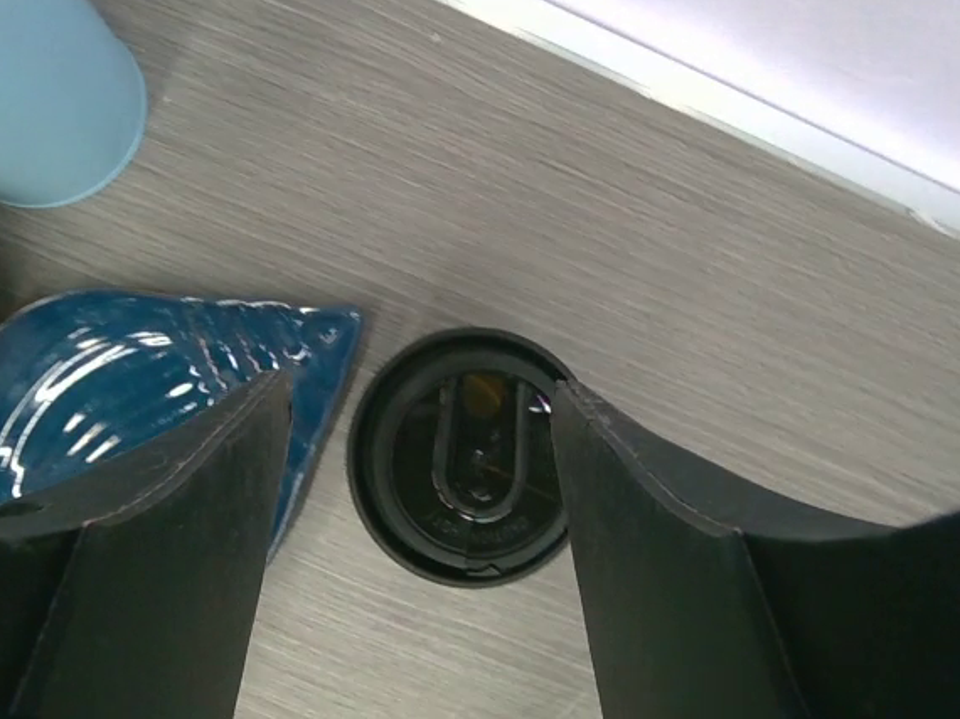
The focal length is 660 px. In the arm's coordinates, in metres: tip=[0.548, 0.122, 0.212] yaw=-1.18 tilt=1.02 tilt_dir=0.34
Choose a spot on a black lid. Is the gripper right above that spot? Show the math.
Black lid: pixel (452, 457)
Going straight down, the gripper lands at: (403, 399)
Error right in the image ~ 0.016 m
Error up in the image ~ -0.019 m
Image right, in the arm's axes = (cos(yaw), sin(yaw)) = (cos(-1.18), sin(-1.18)) = (0.381, -0.925)
Image up, in the arm's axes = (-sin(yaw), cos(yaw)) = (0.925, 0.381)
Move = error right * image right + error up * image up = 0.016 * (0.381, -0.925) + (-0.019) * (0.925, 0.381) = (-0.011, -0.022) m
Goal = tip + move = (0.548, 0.122) + (-0.011, -0.022) = (0.537, 0.100) m
Length of the move = sqrt((-0.011)**2 + (-0.022)**2) = 0.025 m
Lined up (within 0.02 m)? 0.025 >= 0.02, so no
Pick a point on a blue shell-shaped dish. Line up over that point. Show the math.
Blue shell-shaped dish: pixel (93, 372)
Going straight down, the gripper lands at: (403, 399)
Error right in the image ~ -0.138 m
Error up in the image ~ 0.011 m
Image right, in the arm's axes = (cos(yaw), sin(yaw)) = (cos(-1.18), sin(-1.18)) = (0.381, -0.925)
Image up, in the arm's axes = (-sin(yaw), cos(yaw)) = (0.925, 0.381)
Move = error right * image right + error up * image up = -0.138 * (0.381, -0.925) + 0.011 * (0.925, 0.381) = (-0.042, 0.132) m
Goal = tip + move = (0.548, 0.122) + (-0.042, 0.132) = (0.506, 0.254) m
Length of the move = sqrt((-0.042)**2 + 0.132**2) = 0.139 m
Lined up before the move (within 0.02 m)? 0.139 >= 0.02, so no
